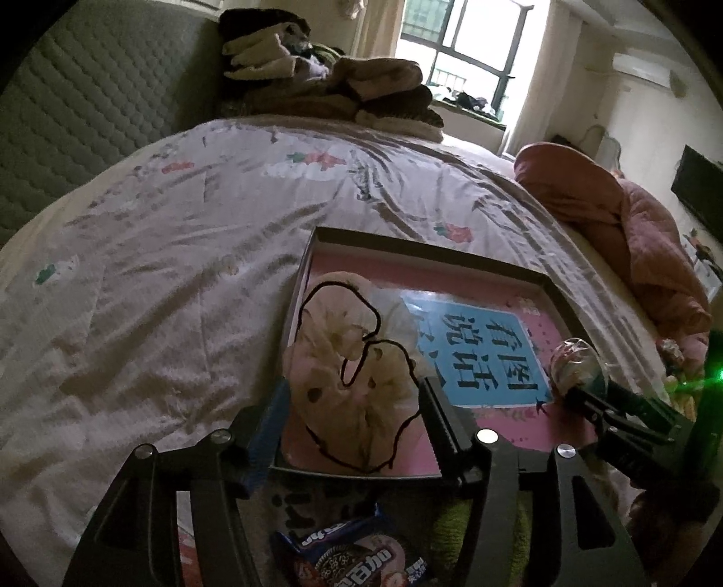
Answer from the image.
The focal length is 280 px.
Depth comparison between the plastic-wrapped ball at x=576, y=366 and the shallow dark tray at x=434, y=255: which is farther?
The shallow dark tray lies farther out.
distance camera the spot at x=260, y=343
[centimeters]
Around 19.1 cm.
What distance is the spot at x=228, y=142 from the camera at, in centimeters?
It's about 48.3 cm away.
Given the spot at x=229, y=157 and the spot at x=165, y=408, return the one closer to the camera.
Closer: the spot at x=165, y=408
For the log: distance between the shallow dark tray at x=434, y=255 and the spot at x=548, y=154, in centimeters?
I'd say 73.6 cm.
